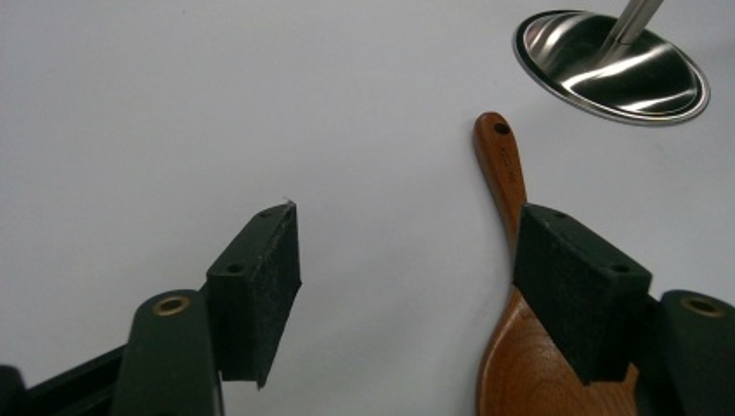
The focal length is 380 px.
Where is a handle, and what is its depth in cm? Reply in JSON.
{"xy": [496, 148], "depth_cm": 20.5}
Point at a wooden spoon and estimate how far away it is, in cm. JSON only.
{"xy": [529, 385], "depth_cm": 14.4}
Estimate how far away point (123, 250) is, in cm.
16.7
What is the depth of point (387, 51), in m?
0.274
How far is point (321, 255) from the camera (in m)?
0.173
